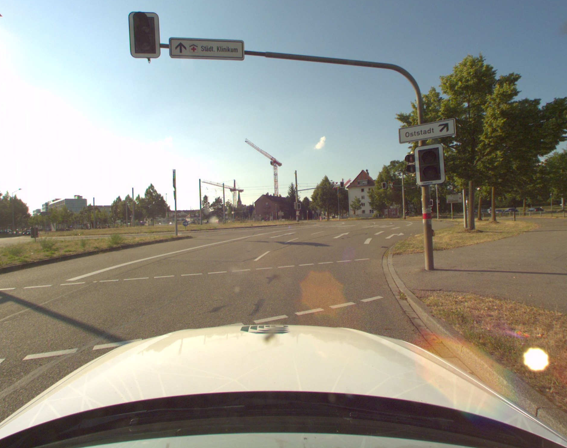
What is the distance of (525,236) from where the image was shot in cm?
1410

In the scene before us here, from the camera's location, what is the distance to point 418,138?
771cm

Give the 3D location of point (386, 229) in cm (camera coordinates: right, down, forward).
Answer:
(826, 44, 2455)

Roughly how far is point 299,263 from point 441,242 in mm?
7723

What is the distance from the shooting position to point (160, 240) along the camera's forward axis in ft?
59.1

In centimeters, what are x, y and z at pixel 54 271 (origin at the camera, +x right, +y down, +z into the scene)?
(-692, 141, 826)

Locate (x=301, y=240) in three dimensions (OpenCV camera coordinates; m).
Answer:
(1.01, 0.96, 17.84)

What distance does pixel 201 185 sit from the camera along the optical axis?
52.6m

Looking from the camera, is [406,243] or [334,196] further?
[334,196]

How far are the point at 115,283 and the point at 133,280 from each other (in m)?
0.43

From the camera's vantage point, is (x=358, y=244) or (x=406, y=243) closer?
(x=406, y=243)

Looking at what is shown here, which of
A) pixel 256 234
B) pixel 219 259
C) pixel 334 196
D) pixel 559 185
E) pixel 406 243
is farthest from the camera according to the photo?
pixel 334 196

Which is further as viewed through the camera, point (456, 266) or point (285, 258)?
point (285, 258)

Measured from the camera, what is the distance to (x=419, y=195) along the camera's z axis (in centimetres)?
6575

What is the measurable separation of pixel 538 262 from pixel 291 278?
637cm

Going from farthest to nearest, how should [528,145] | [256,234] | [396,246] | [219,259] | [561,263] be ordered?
[256,234] → [528,145] → [396,246] → [219,259] → [561,263]

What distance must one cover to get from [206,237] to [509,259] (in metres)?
17.2

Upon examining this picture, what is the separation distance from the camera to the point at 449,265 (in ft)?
27.3

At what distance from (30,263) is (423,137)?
12734 mm

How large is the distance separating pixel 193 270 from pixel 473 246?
10516 mm

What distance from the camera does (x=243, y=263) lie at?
375 inches

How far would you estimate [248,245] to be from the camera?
15.6 meters

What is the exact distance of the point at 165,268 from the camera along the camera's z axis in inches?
344
